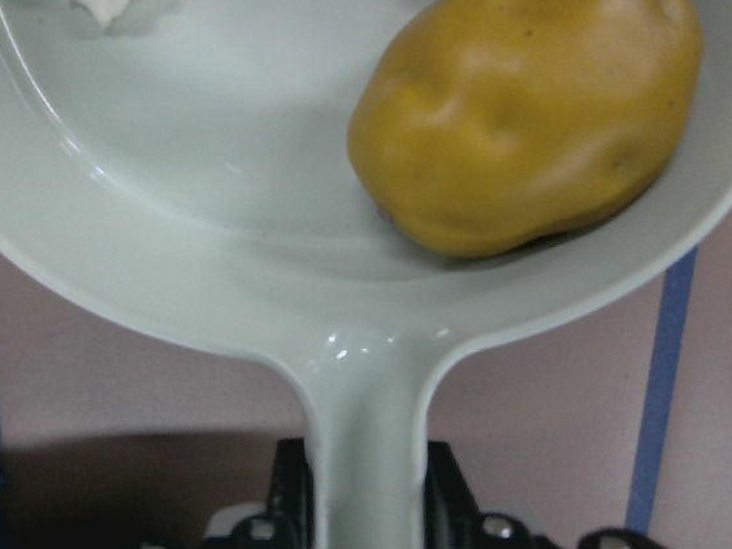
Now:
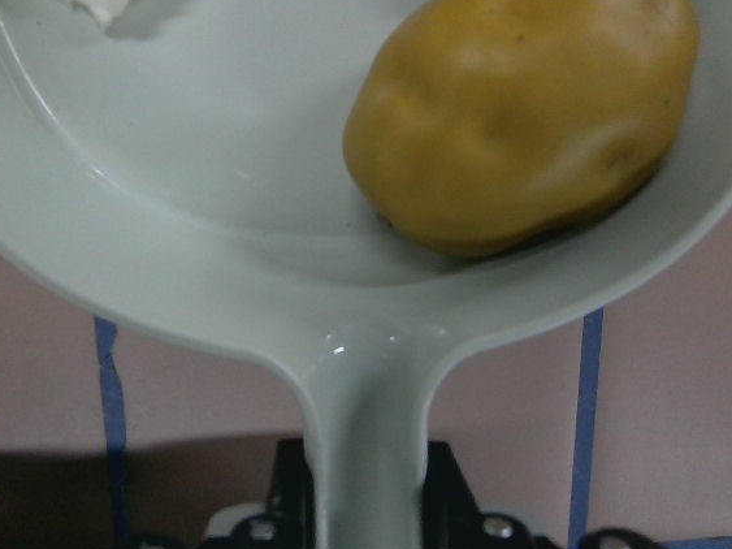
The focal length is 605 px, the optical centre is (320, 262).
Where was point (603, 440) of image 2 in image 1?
[676, 453]
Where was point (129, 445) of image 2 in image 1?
[5, 440]
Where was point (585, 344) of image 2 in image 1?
[663, 319]
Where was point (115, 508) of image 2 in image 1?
out of view
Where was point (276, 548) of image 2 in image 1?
on the gripper
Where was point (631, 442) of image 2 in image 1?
[713, 457]
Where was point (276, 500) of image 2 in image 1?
on the gripper
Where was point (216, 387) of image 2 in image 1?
[125, 363]
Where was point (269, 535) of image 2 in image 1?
on the gripper
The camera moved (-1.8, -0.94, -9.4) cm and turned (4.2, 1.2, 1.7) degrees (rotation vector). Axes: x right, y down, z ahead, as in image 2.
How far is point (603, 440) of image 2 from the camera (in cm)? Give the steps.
Same point in image 1: (676, 453)
Lens distortion: small
Corrected for the turn = (676, 453) rotated by (-4.2, -1.2, -1.7) degrees = (674, 490)
Parallax in x = 674 − 603 = 71 px
Pixels from centre = 674 − 320 = 354 px
Depth = (focal length × move right − pixels from centre × move ahead) / parallax = (605 × (-1.8) − 354 × (-9.4)) / 71 = (-1089 − (-3327.6)) / 71 = 2238.6 / 71 = 31.5 cm
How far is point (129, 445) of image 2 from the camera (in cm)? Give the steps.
Same point in image 1: (5, 440)
Lens distortion: small
Corrected for the turn = (5, 440) rotated by (-4.2, -1.2, -1.7) degrees = (-13, 502)
Parallax in x = -13 − 129 = -142 px
Pixels from centre = -13 − 320 = -333 px
Depth = (focal length × move right − pixels from centre × move ahead) / parallax = (605 × (-1.8) − (-333) × (-9.4)) / (-142) = (-1089 − 3130.2) / (-142) = -4219.2 / (-142) = 29.7 cm
